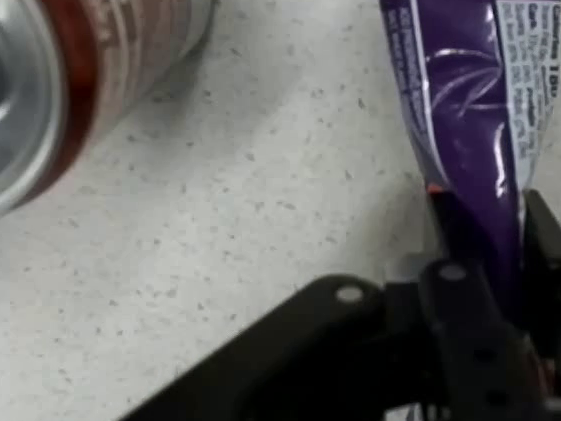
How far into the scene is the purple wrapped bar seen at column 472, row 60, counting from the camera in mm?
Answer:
137 millimetres
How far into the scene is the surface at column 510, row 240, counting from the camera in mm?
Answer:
141 millimetres
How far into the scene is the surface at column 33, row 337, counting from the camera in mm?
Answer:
260 millimetres
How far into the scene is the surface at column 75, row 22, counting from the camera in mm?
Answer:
111 millimetres
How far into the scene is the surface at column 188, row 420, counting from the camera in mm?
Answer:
94 millimetres
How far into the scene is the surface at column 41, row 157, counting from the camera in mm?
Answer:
116 millimetres
